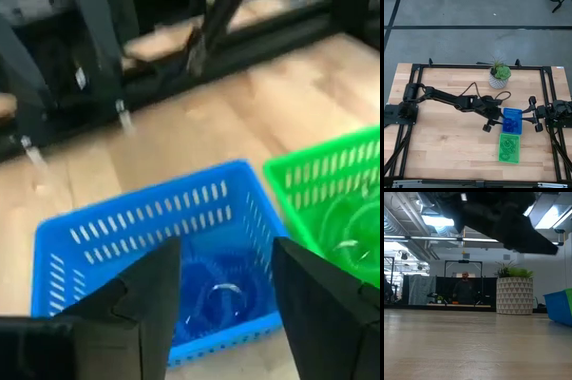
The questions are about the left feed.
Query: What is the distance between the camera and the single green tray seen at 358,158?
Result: Approximately 24.7 cm.
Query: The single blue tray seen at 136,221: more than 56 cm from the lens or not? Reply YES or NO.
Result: NO.
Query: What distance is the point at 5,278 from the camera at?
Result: Approximately 27.8 cm.
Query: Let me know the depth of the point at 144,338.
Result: Approximately 6.2 cm.
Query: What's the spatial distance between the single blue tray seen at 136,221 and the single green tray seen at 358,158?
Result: Approximately 16.7 cm.
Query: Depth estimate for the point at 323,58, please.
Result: Approximately 40.4 cm.
